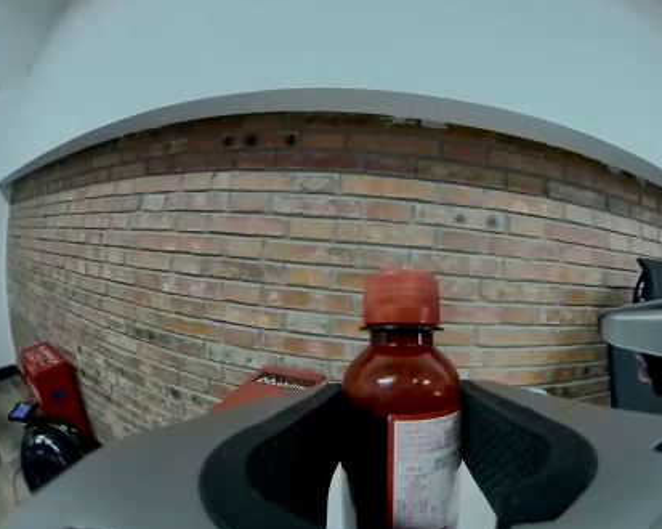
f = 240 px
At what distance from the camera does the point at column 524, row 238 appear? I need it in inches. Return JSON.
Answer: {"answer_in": 18.6}
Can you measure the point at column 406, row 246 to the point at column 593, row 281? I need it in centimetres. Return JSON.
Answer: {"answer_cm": 55.9}
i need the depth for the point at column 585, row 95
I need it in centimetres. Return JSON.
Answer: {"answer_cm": 29.0}
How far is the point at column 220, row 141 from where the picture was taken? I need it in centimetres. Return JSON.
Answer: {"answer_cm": 64.2}
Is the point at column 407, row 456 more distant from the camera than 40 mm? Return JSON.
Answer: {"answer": true}
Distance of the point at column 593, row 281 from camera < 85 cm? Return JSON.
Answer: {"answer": true}
